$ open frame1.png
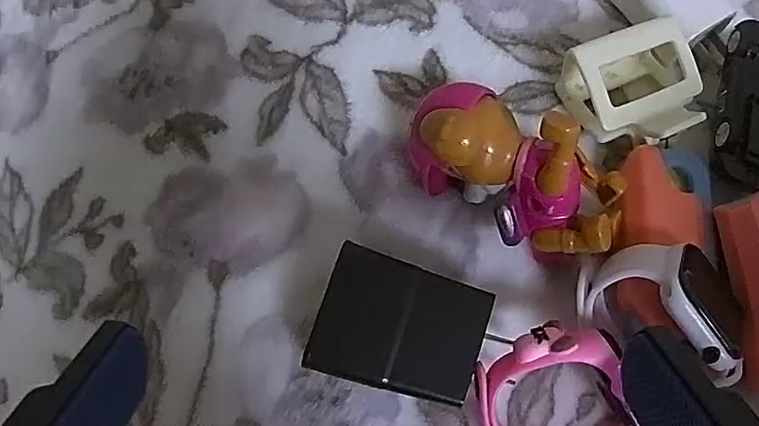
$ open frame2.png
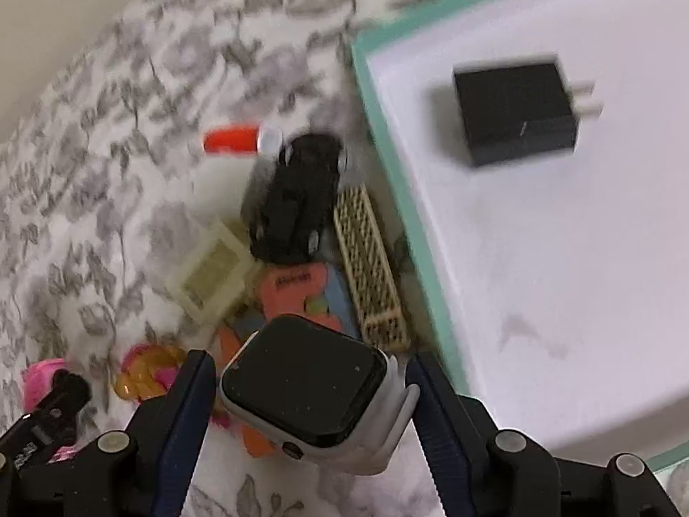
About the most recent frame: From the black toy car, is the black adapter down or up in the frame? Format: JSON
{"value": "up"}
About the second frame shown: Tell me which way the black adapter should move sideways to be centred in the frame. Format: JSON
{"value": "left"}
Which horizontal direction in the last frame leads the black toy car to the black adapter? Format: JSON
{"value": "right"}
